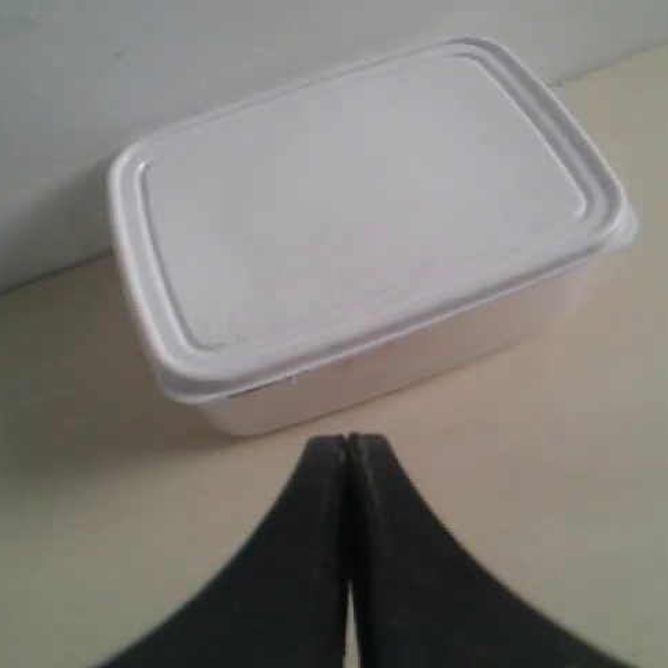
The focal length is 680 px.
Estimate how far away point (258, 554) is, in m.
0.079
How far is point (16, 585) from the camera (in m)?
0.256
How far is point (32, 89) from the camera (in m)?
0.243
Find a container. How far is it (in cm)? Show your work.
Pixel: (370, 209)
Edges: (133, 311), (595, 147)
Size in pixels = √((595 − 133)² + (311 − 147)²) = 490 px
Actual size ≈ 18.0 cm
Distance from the camera = focal length × actual size / size in pixels = 680 × 18.0 / 490 = 25.0 cm
